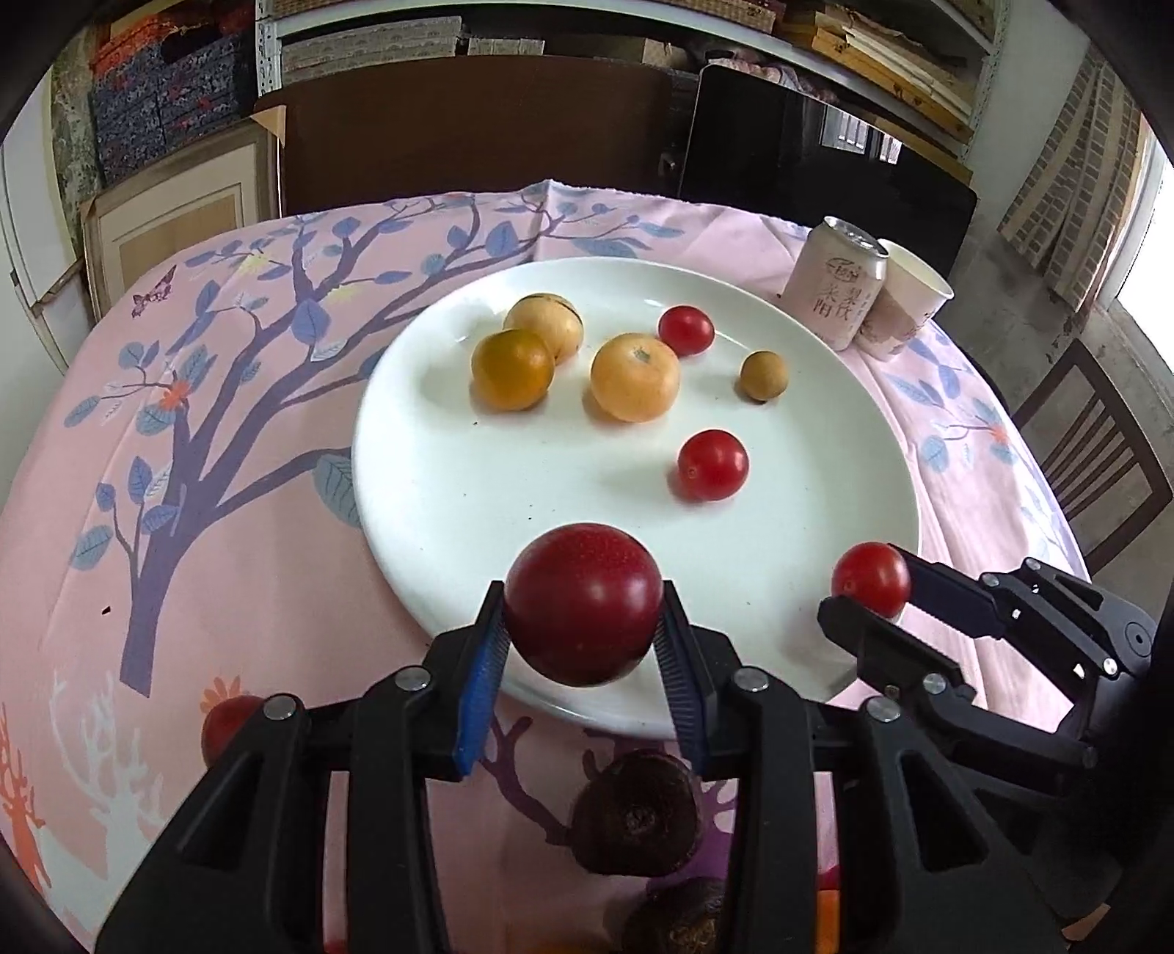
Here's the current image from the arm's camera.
Operator: Which direction, left or right, would the dark red fruit at pixel (584, 599) need to go to end up on the other side of the red cherry tomato at pixel (872, 578) as seen by the camera?
Robot: Right.
Operator: If this photo were rotated 180 degrees, which side of the dark red fruit at pixel (584, 599) would the red cherry tomato at pixel (872, 578) be on: right or left?
Robot: Left.
